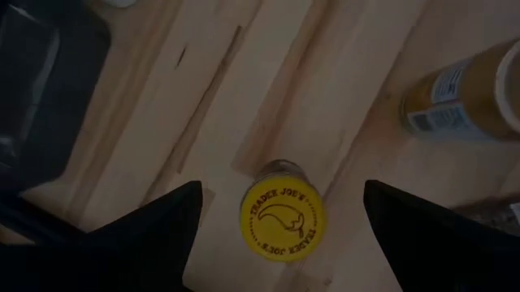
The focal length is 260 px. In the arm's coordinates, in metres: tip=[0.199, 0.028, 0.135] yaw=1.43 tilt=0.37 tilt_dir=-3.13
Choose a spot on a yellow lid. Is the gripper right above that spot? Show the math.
Yellow lid: at (282, 216)
Spot straight below the gripper: (284, 184)
Error right in the picture ≈ -0.001 m
Error up in the picture ≈ -0.017 m
Picture right, in the arm's axes = (cos(yaw), sin(yaw)) = (cos(1.43), sin(1.43)) = (0.140, 0.990)
Picture up, in the arm's axes = (-sin(yaw), cos(yaw)) = (-0.990, 0.140)
Move = error right × picture right + error up × picture up = -0.001 × (0.140, 0.990) + (-0.017) × (-0.990, 0.140) = (0.017, -0.003) m
Goal = tip + move = (0.199, 0.028) + (0.017, -0.003) = (0.216, 0.025) m
Length of the move = √(0.017² + (-0.003)²) = 0.017 m
Lined up (within 0.02 m)? 0.017 < 0.02, so yes
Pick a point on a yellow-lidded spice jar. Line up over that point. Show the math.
Yellow-lidded spice jar: at (461, 104)
Spot straight below the gripper: (284, 184)
Error right in the picture ≈ 0.109 m
Error up in the picture ≈ 0.047 m
Picture right, in the arm's axes = (cos(yaw), sin(yaw)) = (cos(1.43), sin(1.43)) = (0.140, 0.990)
Picture up, in the arm's axes = (-sin(yaw), cos(yaw)) = (-0.990, 0.140)
Move = error right × picture right + error up × picture up = 0.109 × (0.140, 0.990) + 0.047 × (-0.990, 0.140) = (-0.031, 0.114) m
Goal = tip + move = (0.199, 0.028) + (-0.031, 0.114) = (0.168, 0.142) m
Length of the move = √((-0.031)² + 0.114²) = 0.118 m
Lined up before the move (within 0.02 m)? 0.118 ≥ 0.02, so no
